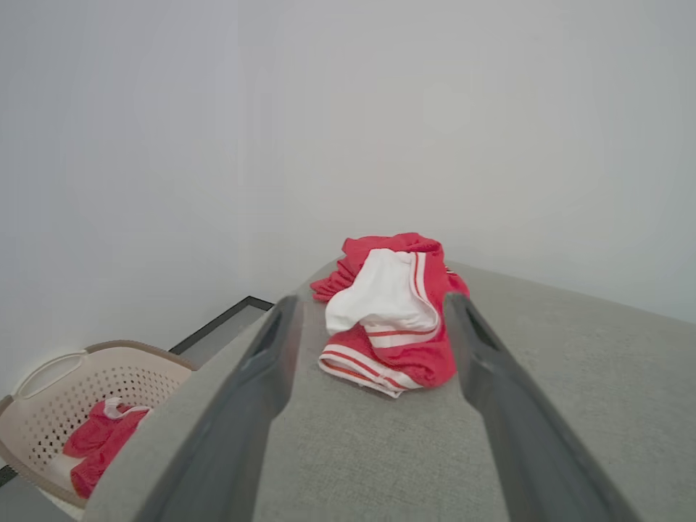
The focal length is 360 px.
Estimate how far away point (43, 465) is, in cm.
53.2
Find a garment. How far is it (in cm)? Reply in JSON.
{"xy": [391, 319], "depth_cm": 30.5}
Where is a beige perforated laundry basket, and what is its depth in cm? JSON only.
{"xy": [68, 395], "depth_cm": 58.4}
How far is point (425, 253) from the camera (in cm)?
40.2
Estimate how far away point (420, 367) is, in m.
0.296
